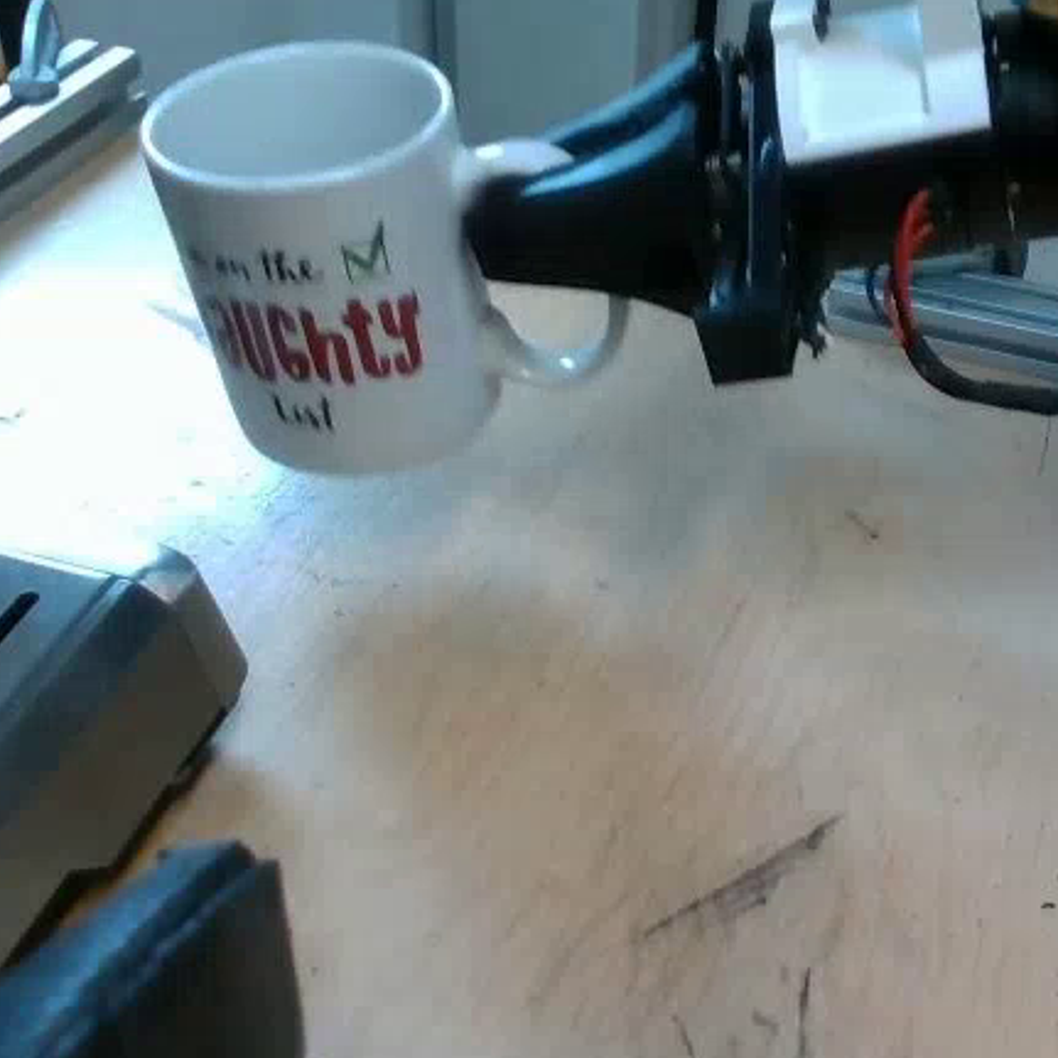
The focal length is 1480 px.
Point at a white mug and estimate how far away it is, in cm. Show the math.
Position in the image: (391, 327)
Edge pixels: (319, 45), (461, 445)
Span in the image = √((461 − 319)² + (445 − 45)²) = 424 px
Physical span ≈ 11.4 cm
Depth = focal length × physical span / span in the image = 1480 × 11.4 / 424 = 39.8 cm
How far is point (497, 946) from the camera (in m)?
0.370
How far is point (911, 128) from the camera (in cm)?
35.6
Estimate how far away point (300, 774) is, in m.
0.404
